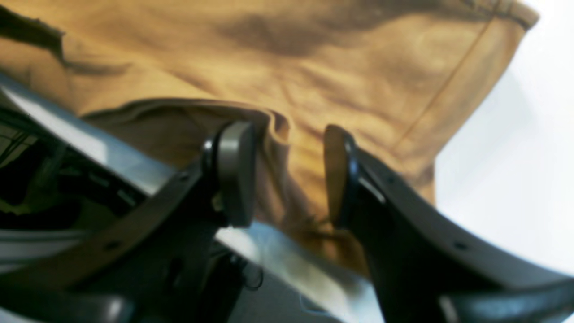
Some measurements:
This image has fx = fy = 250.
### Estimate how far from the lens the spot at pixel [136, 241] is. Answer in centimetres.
5.4 cm.

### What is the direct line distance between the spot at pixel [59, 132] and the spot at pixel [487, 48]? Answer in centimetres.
28.0 cm.

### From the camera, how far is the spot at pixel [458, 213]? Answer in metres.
0.144 m.

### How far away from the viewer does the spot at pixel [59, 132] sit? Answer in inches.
6.7 in.

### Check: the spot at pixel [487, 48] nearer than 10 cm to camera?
No.

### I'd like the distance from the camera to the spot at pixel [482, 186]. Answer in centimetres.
14.6 cm.

